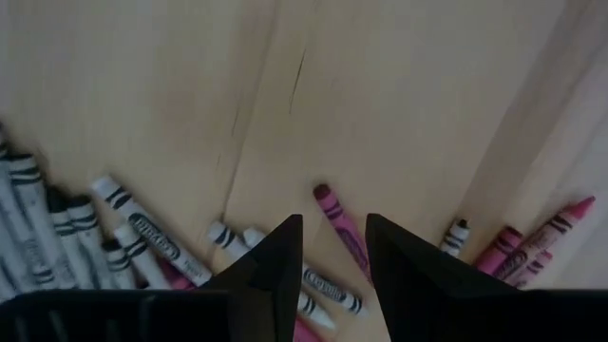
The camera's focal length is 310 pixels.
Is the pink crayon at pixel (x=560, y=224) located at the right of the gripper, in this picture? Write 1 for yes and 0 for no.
1

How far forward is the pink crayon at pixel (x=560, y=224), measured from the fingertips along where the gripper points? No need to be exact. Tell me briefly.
Still 5 centimeters.

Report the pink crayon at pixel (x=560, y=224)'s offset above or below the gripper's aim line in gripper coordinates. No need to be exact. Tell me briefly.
Shift 3 centimeters down.

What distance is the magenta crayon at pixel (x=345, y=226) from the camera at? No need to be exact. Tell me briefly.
Somewhere near 15 centimeters.

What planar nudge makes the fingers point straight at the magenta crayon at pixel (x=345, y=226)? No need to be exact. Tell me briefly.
1 centimeter to the right and 2 centimeters down.

